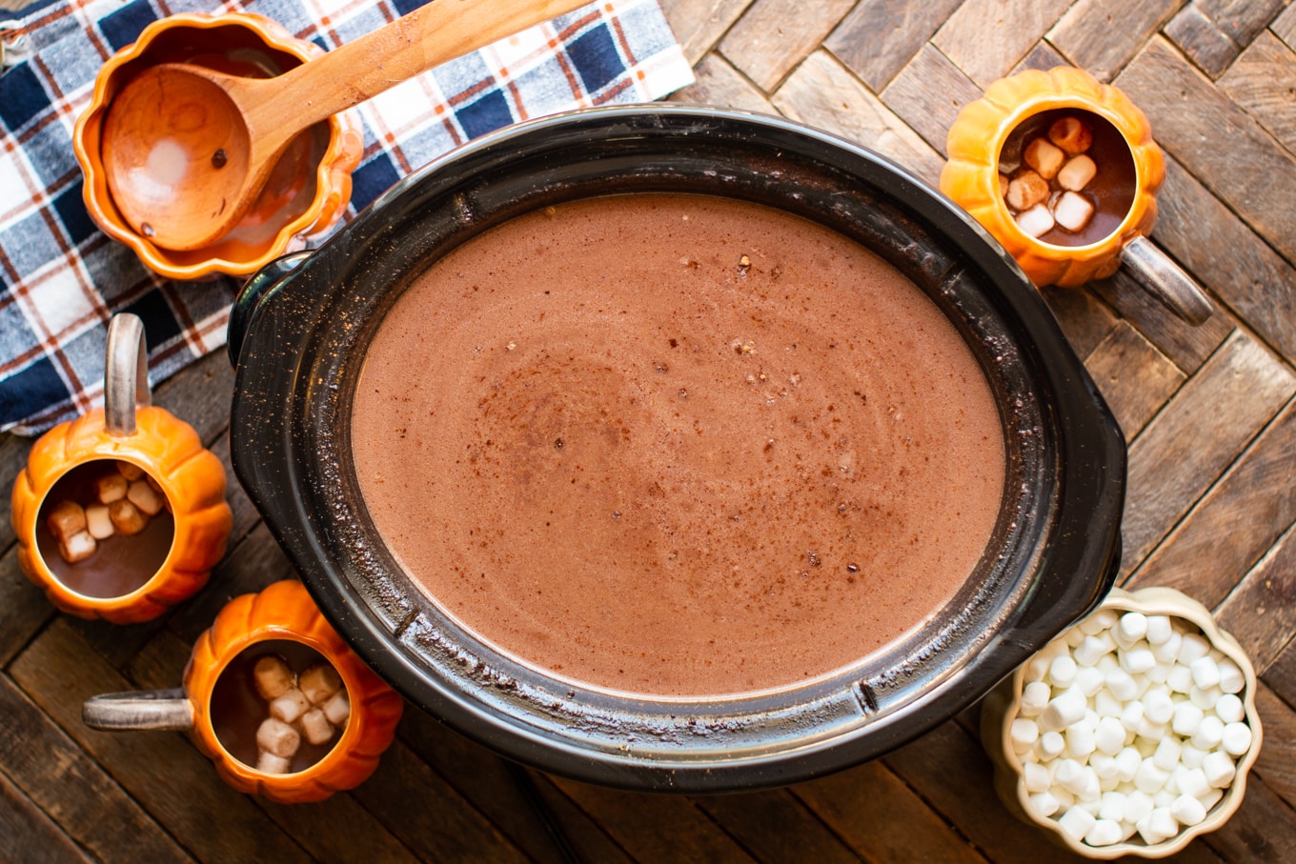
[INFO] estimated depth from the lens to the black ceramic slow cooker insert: 52 cm.
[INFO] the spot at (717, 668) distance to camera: 53 cm.
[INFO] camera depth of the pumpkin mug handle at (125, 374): 54 cm.
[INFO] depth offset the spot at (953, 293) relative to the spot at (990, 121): -8 cm.
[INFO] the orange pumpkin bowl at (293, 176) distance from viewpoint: 60 cm.
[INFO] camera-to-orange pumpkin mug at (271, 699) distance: 59 cm.
